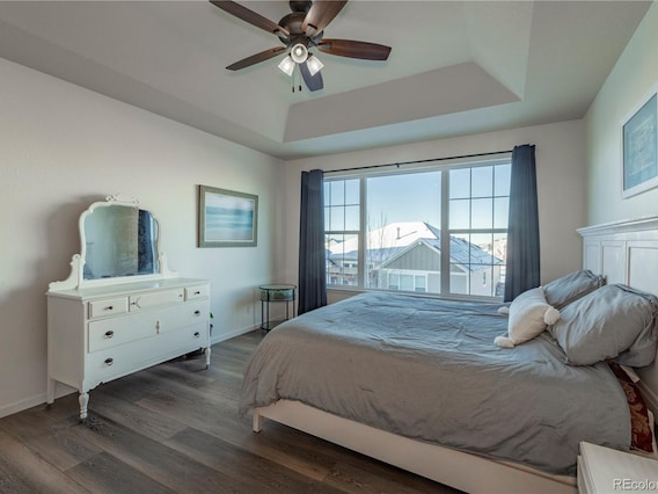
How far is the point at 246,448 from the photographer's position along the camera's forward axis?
77.1 inches

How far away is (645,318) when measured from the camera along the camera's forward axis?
140 cm

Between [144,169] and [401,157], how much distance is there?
300 centimetres

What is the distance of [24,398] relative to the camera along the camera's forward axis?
2328 mm

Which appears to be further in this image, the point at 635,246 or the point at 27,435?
the point at 27,435

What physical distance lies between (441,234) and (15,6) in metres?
4.16

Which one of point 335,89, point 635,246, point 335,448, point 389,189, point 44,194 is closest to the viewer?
point 635,246

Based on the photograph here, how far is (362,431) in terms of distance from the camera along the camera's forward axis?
1.81 m

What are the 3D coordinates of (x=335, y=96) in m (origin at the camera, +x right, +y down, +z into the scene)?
(0.06, -1.68, 3.60)

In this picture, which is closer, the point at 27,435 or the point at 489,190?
the point at 27,435

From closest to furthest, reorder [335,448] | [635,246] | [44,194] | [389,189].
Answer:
[635,246]
[335,448]
[44,194]
[389,189]

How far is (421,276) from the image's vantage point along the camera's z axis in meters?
4.22

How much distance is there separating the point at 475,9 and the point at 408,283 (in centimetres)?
297

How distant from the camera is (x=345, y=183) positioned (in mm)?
4751

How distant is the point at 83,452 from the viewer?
187cm

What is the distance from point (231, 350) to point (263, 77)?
299cm

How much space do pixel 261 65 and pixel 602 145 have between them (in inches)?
119

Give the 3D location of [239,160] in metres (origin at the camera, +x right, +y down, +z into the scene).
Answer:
(-1.20, -1.15, 4.21)

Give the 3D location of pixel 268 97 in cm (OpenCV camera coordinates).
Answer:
(-70, -169, 362)

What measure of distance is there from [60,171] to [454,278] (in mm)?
4126

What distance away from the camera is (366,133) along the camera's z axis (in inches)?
146

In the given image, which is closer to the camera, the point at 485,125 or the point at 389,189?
the point at 485,125

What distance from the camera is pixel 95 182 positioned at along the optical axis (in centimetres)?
273
